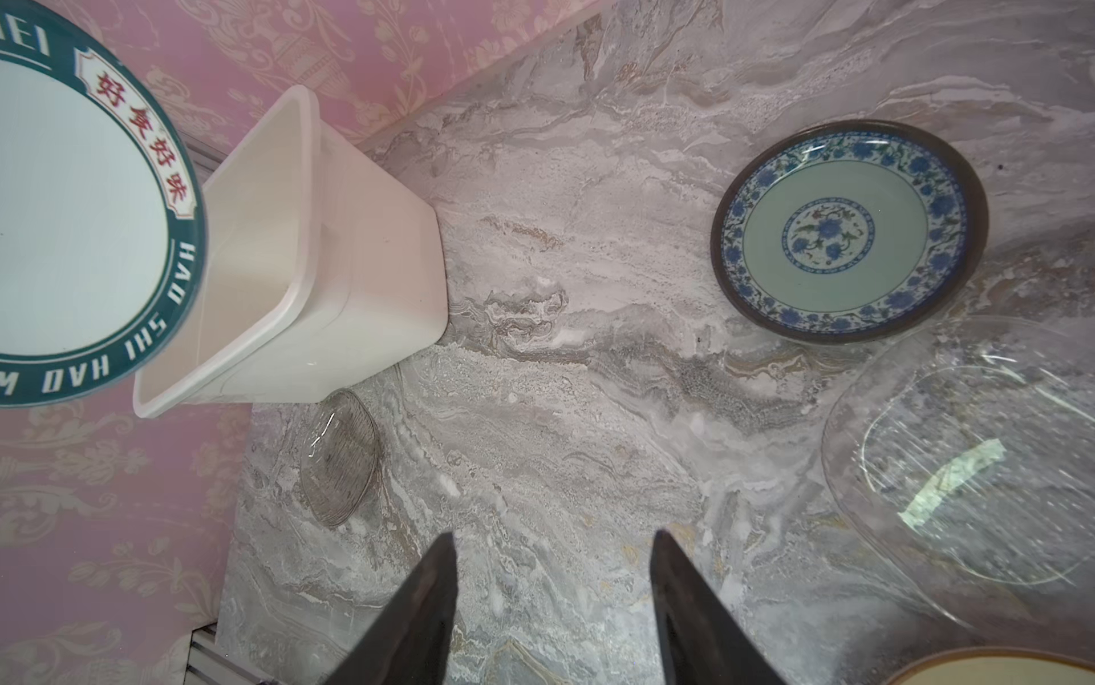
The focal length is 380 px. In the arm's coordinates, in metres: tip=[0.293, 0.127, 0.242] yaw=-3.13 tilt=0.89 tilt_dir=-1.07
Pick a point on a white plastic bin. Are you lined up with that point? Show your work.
White plastic bin: pixel (321, 295)
Going straight down, the gripper lands at: (704, 486)
Error right in the picture ≈ -0.253 m
Error up in the picture ≈ 0.139 m
Picture right, in the arm's axes = (cos(yaw), sin(yaw)) = (cos(-3.13), sin(-3.13)) = (-1.000, -0.012)
Picture up, in the arm's axes = (-sin(yaw), cos(yaw)) = (0.012, -1.000)
Move = error right × picture right + error up × picture up = -0.253 × (-1.000, -0.012) + 0.139 × (0.012, -1.000) = (0.255, -0.136) m
New position = tip + move = (0.293, 0.127) + (0.255, -0.136) = (0.548, -0.009) m
Distance to move = √(0.255² + (-0.136)²) = 0.289 m
Lined up (within 0.02 m)? 0.289 ≥ 0.02, so no
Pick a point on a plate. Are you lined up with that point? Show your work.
Plate: pixel (100, 198)
Going straight down, the gripper lands at: (704, 486)
Error right in the picture ≈ -0.210 m
Error up in the picture ≈ 0.132 m
Picture right, in the arm's axes = (cos(yaw), sin(yaw)) = (cos(-3.13), sin(-3.13)) = (-1.000, -0.012)
Picture up, in the arm's axes = (-sin(yaw), cos(yaw)) = (0.012, -1.000)
Move = error right × picture right + error up × picture up = -0.210 × (-1.000, -0.012) + 0.132 × (0.012, -1.000) = (0.212, -0.129) m
New position = tip + move = (0.293, 0.127) + (0.212, -0.129) = (0.505, -0.002) m
Distance to move = √(0.212² + (-0.129)²) = 0.248 m
Lined up (within 0.02 m)? 0.248 ≥ 0.02, so no
